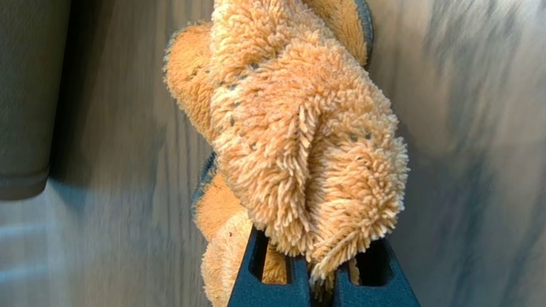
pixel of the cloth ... (289, 117)
